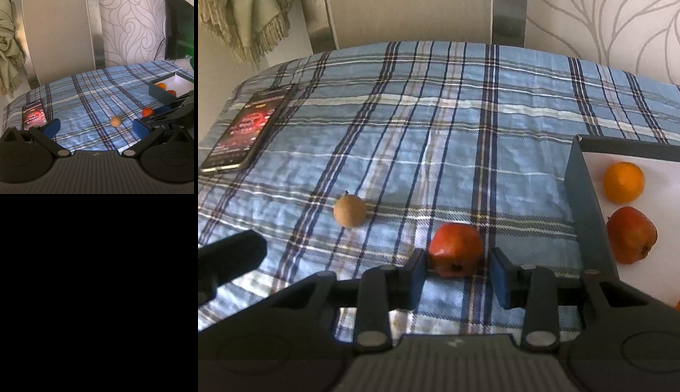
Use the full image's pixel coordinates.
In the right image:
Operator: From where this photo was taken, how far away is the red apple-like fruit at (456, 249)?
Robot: 0.154 m
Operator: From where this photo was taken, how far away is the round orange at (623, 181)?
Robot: 0.176 m
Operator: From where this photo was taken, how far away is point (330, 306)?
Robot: 0.073 m
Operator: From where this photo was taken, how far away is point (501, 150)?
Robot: 0.239 m
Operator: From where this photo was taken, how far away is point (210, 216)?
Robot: 0.211 m
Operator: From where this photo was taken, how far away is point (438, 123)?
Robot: 0.268 m
